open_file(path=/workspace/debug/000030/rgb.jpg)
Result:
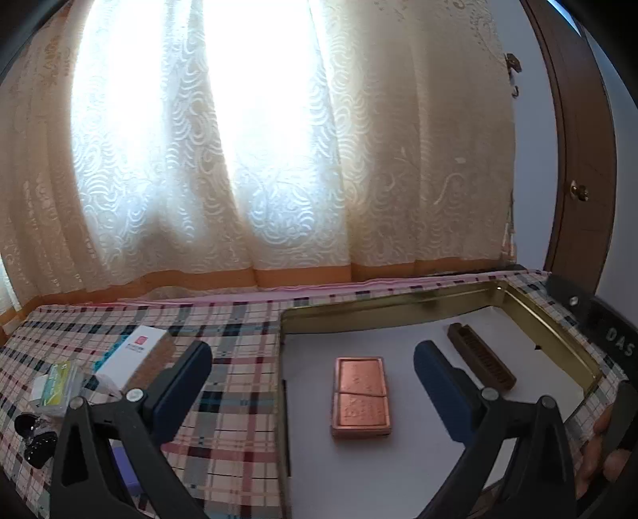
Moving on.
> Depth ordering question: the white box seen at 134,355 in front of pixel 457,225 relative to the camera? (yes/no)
yes
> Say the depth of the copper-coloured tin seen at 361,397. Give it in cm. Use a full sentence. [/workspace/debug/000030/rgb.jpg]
The copper-coloured tin seen at 361,397 lies at roughly 16.6cm from the camera.
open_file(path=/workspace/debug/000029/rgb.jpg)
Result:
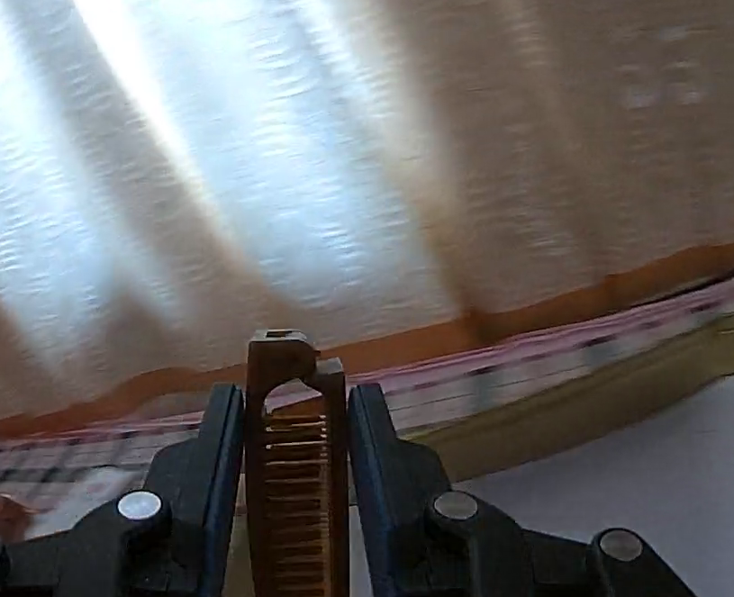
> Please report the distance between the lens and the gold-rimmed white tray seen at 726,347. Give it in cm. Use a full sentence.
The estimated depth of the gold-rimmed white tray seen at 726,347 from the camera is 25.8cm.
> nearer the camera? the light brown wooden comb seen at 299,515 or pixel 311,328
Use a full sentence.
Between the light brown wooden comb seen at 299,515 and pixel 311,328, the one closer to the camera is the light brown wooden comb seen at 299,515.
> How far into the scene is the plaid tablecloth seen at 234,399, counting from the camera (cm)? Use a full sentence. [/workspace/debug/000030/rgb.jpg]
The plaid tablecloth seen at 234,399 has a depth from the camera of 19.1cm.
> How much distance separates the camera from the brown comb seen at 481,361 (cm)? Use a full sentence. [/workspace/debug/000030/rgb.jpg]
The camera depth at the brown comb seen at 481,361 is 17.8cm.
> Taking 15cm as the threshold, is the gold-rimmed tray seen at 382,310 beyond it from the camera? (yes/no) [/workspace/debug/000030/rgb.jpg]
yes
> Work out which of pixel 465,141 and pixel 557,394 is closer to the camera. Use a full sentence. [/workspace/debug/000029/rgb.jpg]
Of pixel 465,141 and pixel 557,394, nearest the camera position is pixel 557,394.
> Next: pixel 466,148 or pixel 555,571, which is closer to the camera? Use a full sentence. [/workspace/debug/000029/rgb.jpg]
Weighing pixel 466,148 against pixel 555,571 for camera distance, the nearer is pixel 555,571.
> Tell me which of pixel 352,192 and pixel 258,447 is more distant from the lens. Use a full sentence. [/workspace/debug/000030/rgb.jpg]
Checking pixel 352,192 against pixel 258,447, the farther from the camera turns out to be pixel 352,192.
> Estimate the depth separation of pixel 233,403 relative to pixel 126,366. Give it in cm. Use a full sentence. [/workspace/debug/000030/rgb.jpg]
From the viewpoint, pixel 233,403 is farther than pixel 126,366 by approximately 4.0cm.
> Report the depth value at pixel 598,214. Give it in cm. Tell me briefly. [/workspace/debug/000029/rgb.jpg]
Along the camera's viewing axis, pixel 598,214 is 35.9cm out.
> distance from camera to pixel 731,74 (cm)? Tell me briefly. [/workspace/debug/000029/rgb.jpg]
The distance between the lens and pixel 731,74 is 29.0cm.
